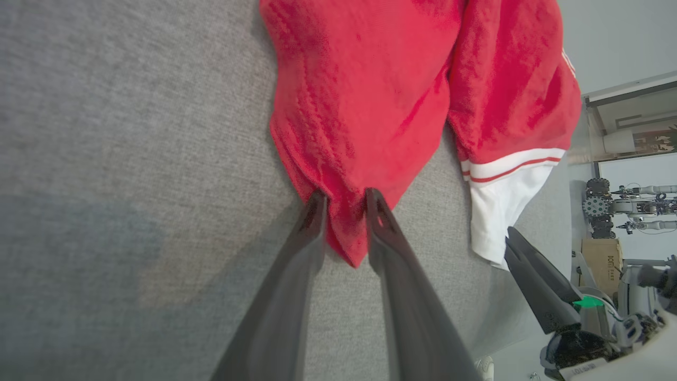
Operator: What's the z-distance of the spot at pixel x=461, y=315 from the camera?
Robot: Depth: 7.8 in.
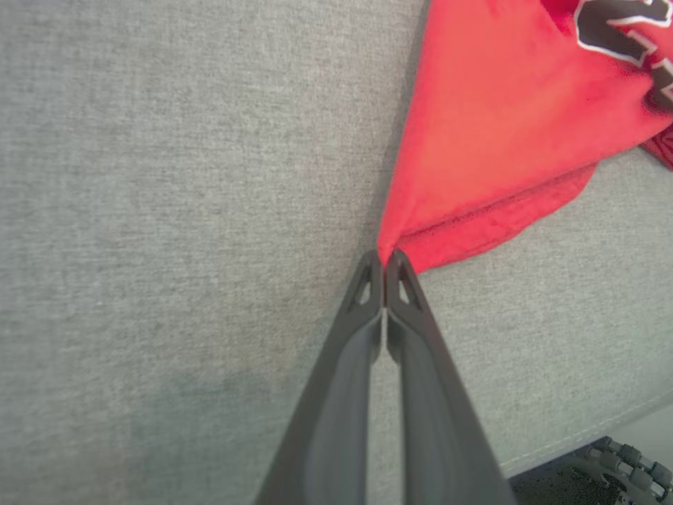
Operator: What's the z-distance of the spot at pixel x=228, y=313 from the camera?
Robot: Depth: 4.4 in.
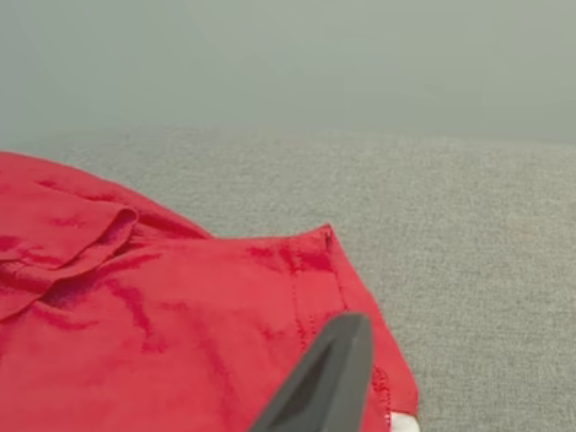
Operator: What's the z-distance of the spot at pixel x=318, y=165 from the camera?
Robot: Depth: 17.0 in.
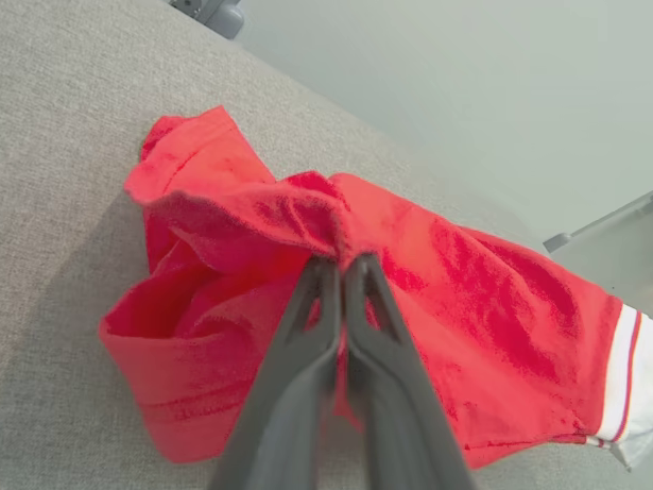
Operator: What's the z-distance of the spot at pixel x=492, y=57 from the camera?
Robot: Depth: 32.4 in.
